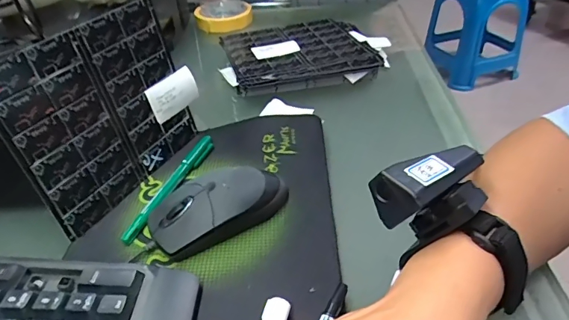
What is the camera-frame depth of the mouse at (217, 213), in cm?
33.2
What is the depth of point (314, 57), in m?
0.540
